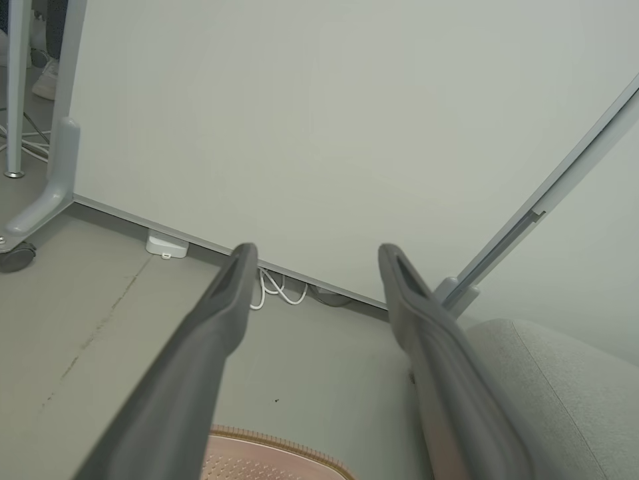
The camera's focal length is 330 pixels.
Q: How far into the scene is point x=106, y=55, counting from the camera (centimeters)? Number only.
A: 56.3
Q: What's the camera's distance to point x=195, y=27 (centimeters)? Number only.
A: 54.3
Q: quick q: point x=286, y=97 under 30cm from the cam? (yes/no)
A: no
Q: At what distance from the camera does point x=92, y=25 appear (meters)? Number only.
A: 0.535
